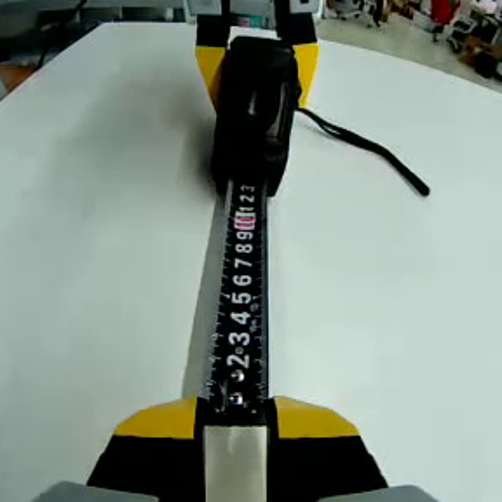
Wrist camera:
Estimate the case's real width, not how big it looks in the image. (in centimeters) Round it. Format: JSON -> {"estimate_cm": 5}
